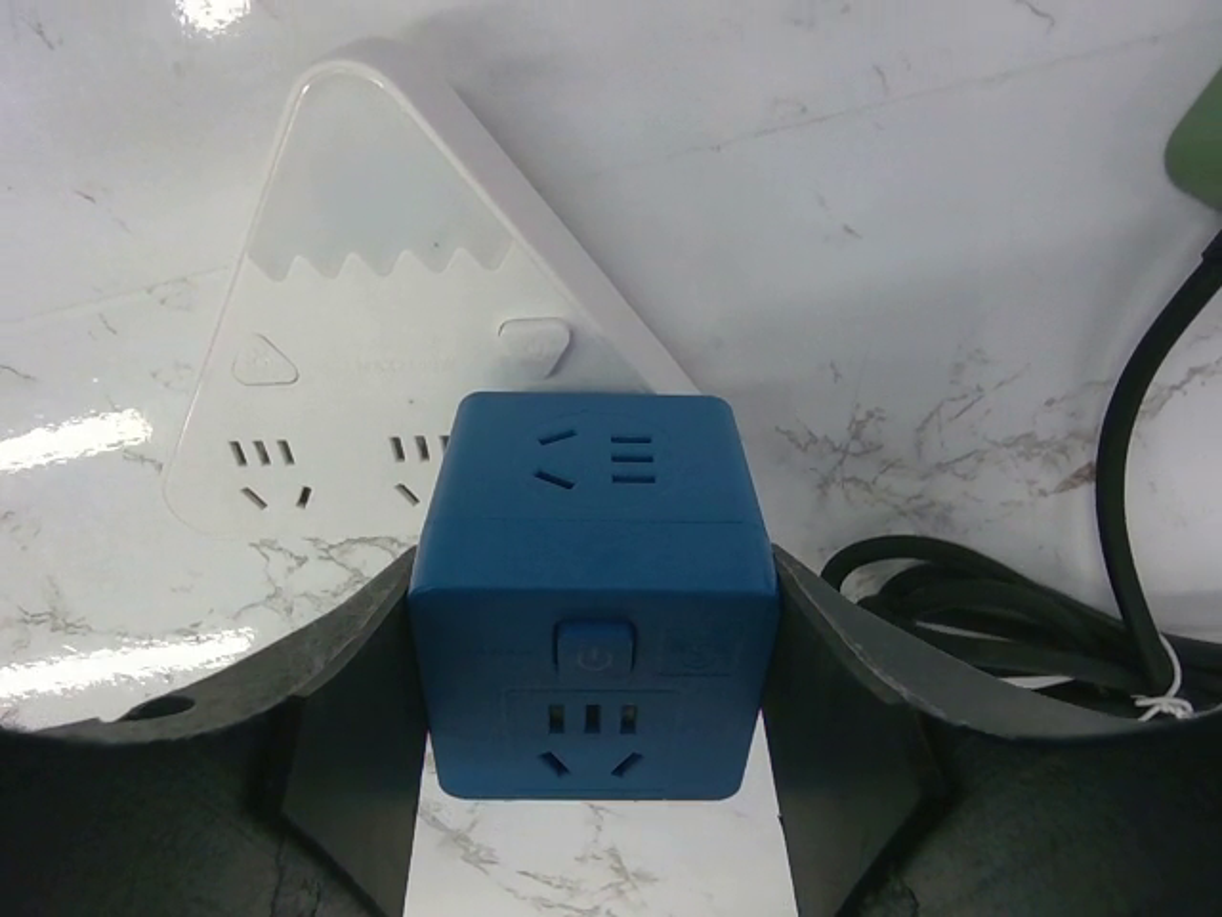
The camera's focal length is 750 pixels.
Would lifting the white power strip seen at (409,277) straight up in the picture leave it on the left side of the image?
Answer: yes
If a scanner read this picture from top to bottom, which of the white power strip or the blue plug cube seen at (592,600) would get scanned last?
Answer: the blue plug cube
